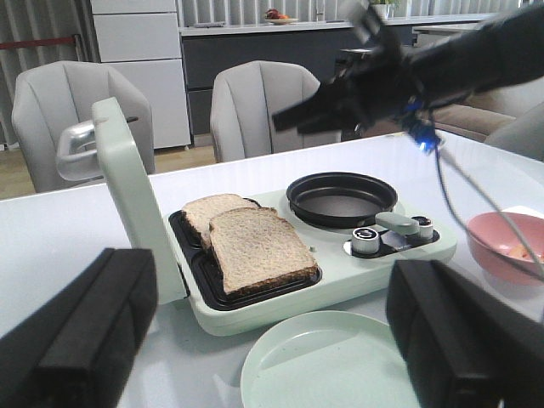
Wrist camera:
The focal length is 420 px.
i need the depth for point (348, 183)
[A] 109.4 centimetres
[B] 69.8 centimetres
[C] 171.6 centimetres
[B] 69.8 centimetres
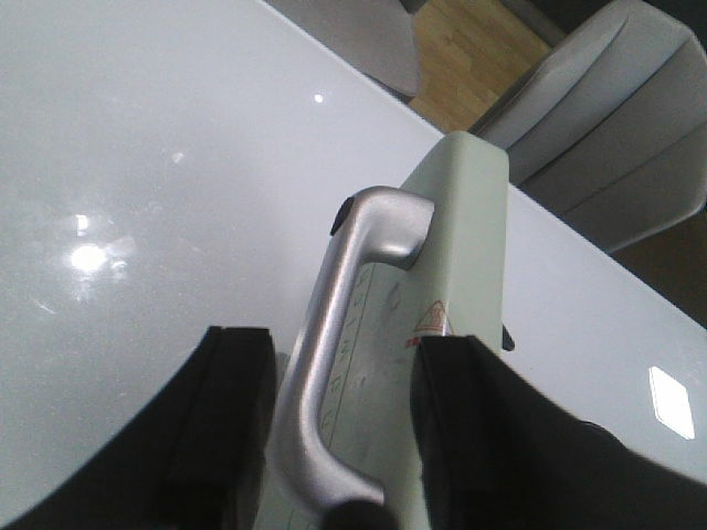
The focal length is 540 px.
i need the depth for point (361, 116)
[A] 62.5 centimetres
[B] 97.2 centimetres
[A] 62.5 centimetres
